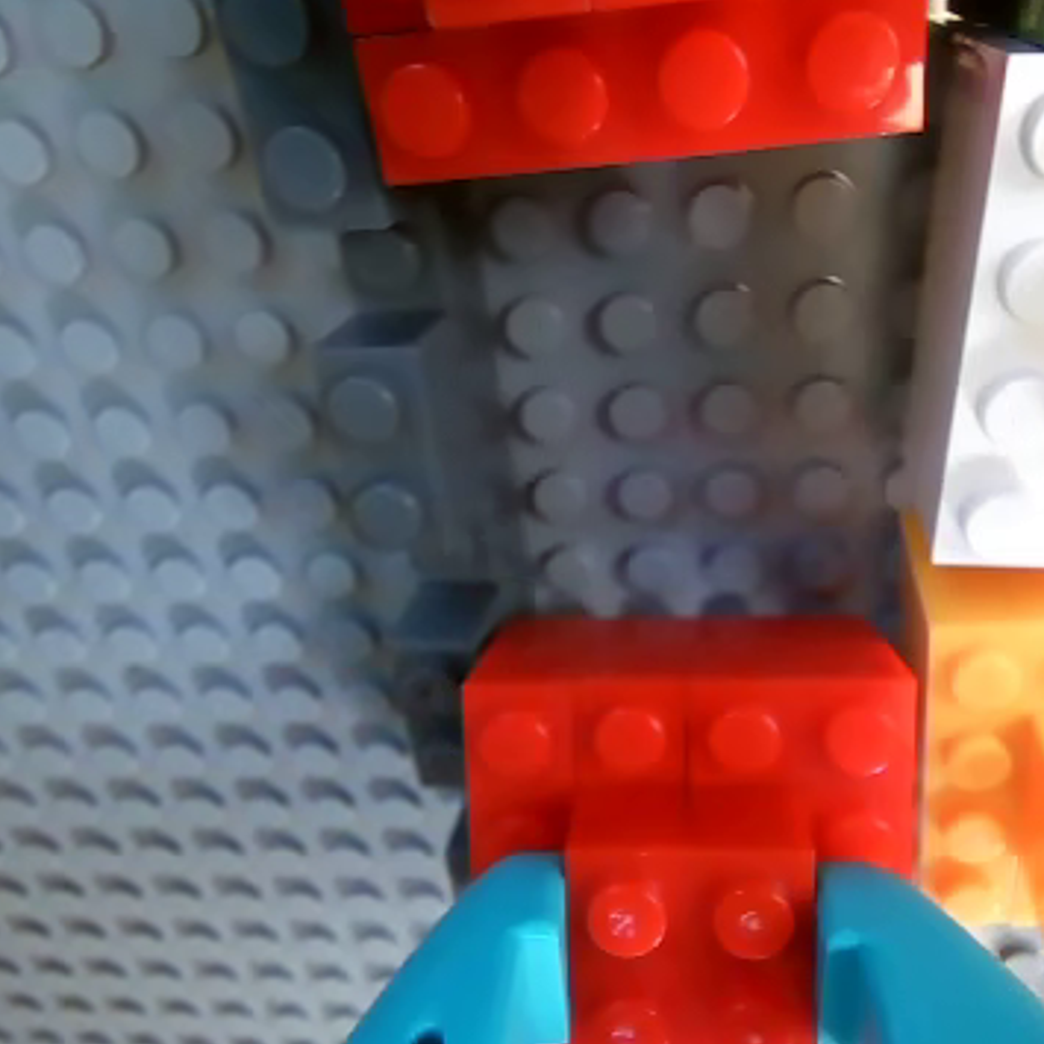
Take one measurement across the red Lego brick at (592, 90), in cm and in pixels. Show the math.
Real size ≈ 3.0 cm
Edge pixels: (371, 118), (925, 49)
Size in pixels = √((925 − 371)² + (118 − 49)²) = 558 px
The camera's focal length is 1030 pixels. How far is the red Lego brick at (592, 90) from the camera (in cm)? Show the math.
Depth = focal length × real size ÷ size in pixels = 1030 × 3.0 ÷ 558 = 5.5 cm
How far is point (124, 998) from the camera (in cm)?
13.7
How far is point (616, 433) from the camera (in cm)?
8.8
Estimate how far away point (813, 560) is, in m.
0.091
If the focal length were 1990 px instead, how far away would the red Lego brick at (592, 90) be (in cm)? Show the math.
Depth = focal length × real size ÷ size in pixels = 1990 × 3.0 ÷ 558 = 10.7 cm
